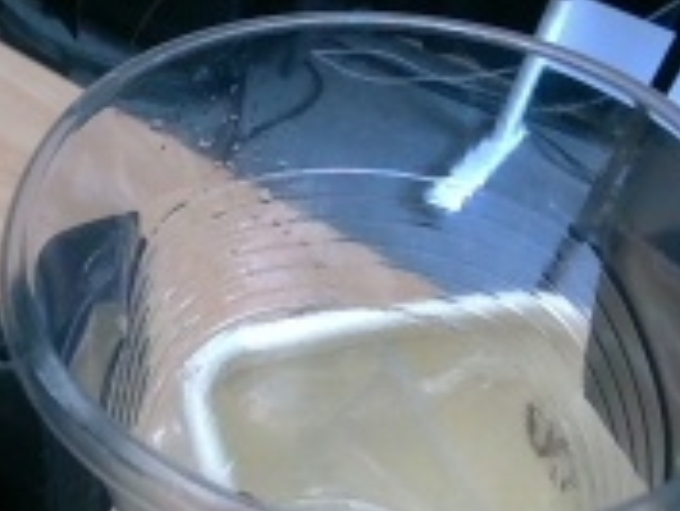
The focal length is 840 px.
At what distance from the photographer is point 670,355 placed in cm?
9.7

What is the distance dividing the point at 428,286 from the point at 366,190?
0.020 m

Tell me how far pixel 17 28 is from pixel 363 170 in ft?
5.577

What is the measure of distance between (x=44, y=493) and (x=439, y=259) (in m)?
0.081

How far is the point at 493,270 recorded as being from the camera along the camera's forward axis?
0.443 ft

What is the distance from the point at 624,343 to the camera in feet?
0.361

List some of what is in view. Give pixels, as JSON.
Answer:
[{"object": "clear plastic cup", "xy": [405, 359]}]

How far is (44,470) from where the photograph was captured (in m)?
0.072

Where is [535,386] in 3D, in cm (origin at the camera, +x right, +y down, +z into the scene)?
(3.0, 2.0, 13.3)

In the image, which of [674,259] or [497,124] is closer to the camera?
[674,259]

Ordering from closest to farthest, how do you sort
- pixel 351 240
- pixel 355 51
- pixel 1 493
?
pixel 1 493
pixel 355 51
pixel 351 240

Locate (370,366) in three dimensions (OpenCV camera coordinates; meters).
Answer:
(0.005, 0.019, 0.145)

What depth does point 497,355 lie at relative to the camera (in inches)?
5.44

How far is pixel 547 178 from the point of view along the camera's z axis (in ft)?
0.400

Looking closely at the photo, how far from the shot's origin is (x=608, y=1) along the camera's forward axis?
1.793 m

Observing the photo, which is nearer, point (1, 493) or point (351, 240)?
point (1, 493)

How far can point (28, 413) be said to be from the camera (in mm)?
71
